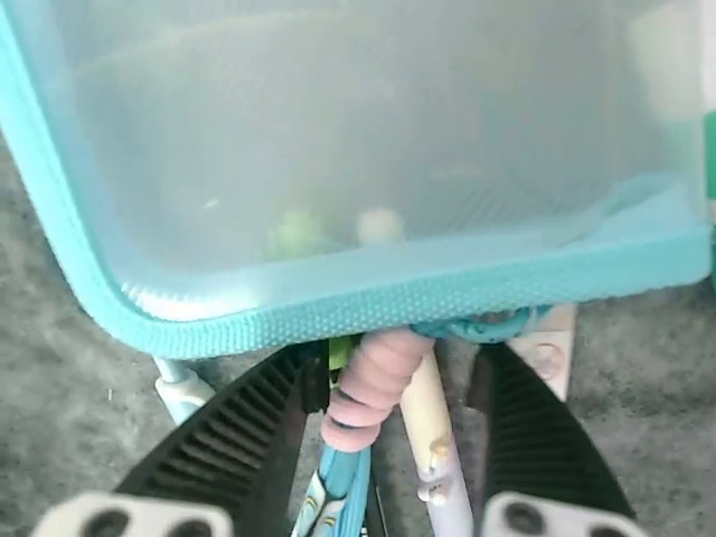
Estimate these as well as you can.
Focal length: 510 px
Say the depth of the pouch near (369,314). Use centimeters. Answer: Roughly 11.7 centimeters from the viewpoint.
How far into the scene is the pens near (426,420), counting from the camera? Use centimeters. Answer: Its depth is about 14.0 centimeters.
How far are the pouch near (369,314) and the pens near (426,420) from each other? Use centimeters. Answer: About 4.2 centimeters apart.
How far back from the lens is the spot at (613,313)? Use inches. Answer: It's roughly 5.3 inches from the lens.
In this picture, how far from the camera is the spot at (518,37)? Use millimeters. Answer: 114 millimeters or so.
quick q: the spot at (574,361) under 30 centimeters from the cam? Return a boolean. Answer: true
